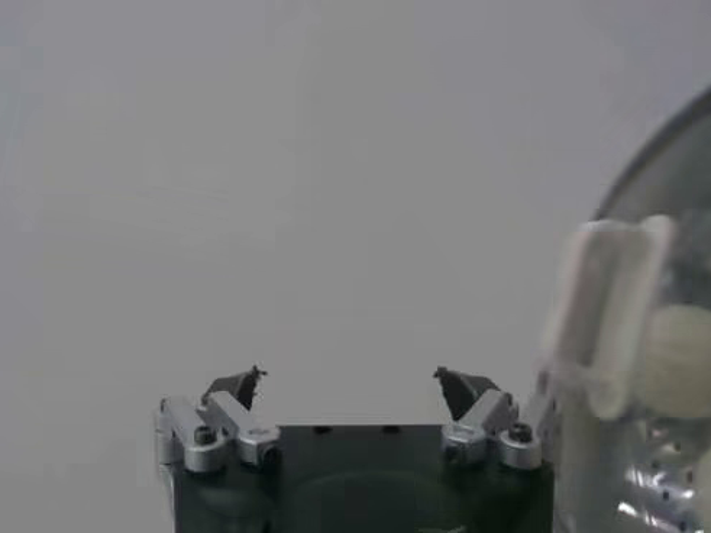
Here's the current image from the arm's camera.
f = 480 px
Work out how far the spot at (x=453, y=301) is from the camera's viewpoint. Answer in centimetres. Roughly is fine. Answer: The depth is 60 centimetres.
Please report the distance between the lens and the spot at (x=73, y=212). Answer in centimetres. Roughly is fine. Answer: It's 55 centimetres away.
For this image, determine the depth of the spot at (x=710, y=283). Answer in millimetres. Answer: It's about 340 millimetres away.
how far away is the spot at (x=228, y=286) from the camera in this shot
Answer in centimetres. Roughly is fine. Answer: Somewhere near 57 centimetres.
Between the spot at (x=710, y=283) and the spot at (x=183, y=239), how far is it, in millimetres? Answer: Approximately 509 millimetres.
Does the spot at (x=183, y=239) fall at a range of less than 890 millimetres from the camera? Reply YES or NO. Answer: YES
